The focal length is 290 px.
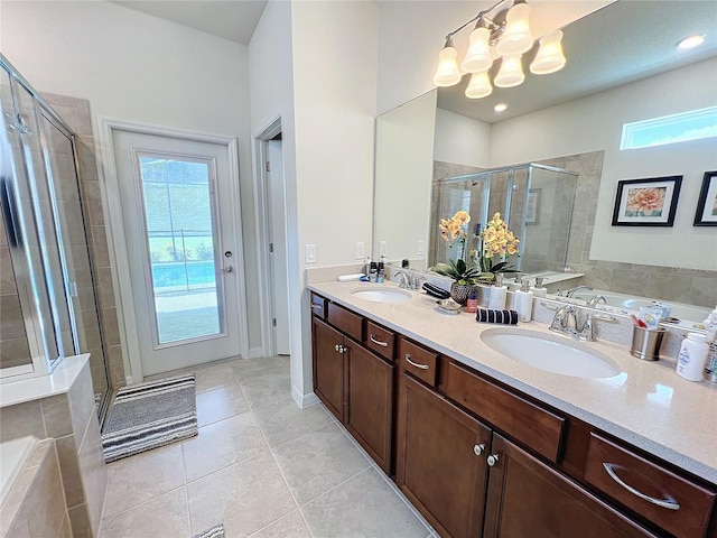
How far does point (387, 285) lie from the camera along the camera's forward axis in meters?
2.08

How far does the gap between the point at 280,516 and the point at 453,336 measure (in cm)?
117

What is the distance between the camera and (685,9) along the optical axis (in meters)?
0.96

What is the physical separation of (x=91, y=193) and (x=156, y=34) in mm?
1286

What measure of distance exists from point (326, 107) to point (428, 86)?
2.15ft

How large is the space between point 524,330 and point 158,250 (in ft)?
8.83

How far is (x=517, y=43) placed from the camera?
4.22 feet

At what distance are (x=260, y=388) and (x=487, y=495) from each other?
189 centimetres

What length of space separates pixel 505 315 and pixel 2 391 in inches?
78.6

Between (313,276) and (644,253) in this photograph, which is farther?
(313,276)

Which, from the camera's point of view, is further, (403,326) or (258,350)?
(258,350)

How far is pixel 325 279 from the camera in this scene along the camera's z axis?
2092 mm

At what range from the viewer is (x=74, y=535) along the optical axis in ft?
3.94

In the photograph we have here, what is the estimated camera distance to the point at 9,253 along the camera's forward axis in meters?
1.34

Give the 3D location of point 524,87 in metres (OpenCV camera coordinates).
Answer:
(0.79, -0.85, 1.39)

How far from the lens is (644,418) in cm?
68

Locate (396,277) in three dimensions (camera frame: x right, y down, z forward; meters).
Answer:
(0.27, 0.06, 2.15)

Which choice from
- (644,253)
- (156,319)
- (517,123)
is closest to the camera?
(644,253)

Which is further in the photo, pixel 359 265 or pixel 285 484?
pixel 359 265

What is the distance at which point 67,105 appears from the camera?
2012 mm

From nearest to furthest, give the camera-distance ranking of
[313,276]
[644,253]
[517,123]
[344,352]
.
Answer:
[644,253] < [517,123] < [344,352] < [313,276]

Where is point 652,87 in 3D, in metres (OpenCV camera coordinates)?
(1.01, -0.62, 1.02)

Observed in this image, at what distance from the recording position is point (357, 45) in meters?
2.01
